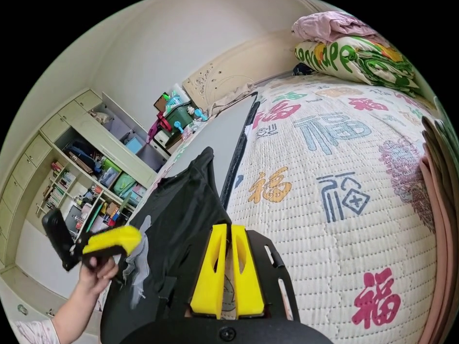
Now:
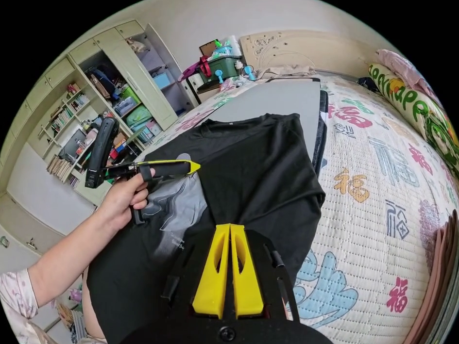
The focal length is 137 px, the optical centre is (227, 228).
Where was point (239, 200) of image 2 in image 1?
[170, 247]
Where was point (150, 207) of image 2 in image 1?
[128, 268]
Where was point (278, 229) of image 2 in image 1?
hidden
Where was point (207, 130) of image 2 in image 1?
[162, 189]
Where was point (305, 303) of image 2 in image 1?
hidden
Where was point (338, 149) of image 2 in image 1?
[256, 156]
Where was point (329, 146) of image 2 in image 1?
[248, 159]
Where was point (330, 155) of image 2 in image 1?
[247, 168]
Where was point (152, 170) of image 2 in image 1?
moved
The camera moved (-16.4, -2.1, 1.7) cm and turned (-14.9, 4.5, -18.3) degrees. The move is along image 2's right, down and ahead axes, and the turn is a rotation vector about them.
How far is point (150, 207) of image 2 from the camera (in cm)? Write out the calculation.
Match in image 1: (128, 268)
Lens distortion: too large to triangulate
Depth by eye ≈ 35.1 cm
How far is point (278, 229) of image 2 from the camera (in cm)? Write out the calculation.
Match in image 1: hidden, so can't triangulate
Depth by eye ≈ 20.8 cm
